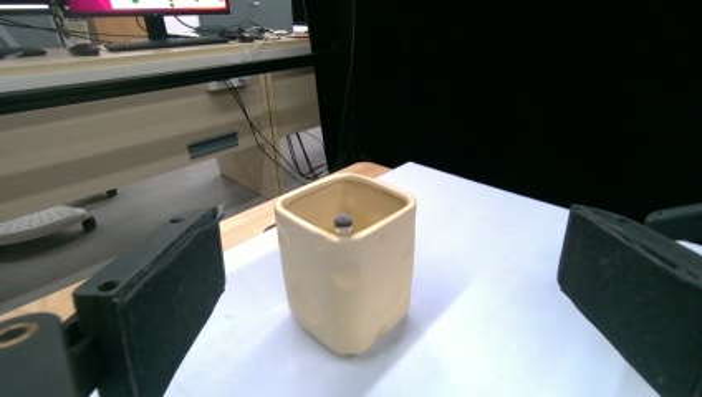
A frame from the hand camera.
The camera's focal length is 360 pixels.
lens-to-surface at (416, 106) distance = 1.37 m
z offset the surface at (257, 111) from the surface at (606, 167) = 0.57 m
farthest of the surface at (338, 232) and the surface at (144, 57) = The surface at (144, 57)
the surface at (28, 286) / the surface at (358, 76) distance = 1.44 m
